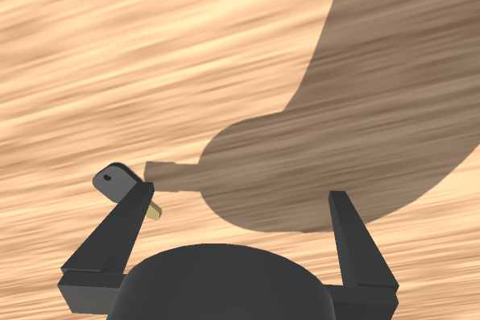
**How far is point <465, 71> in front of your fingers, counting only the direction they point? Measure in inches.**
0.4in

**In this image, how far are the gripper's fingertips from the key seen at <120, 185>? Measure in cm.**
6.3cm

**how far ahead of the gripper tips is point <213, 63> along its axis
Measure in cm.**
0.8cm

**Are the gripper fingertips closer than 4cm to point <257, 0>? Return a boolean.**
false

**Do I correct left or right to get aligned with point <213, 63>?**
left

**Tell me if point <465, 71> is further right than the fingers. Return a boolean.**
true

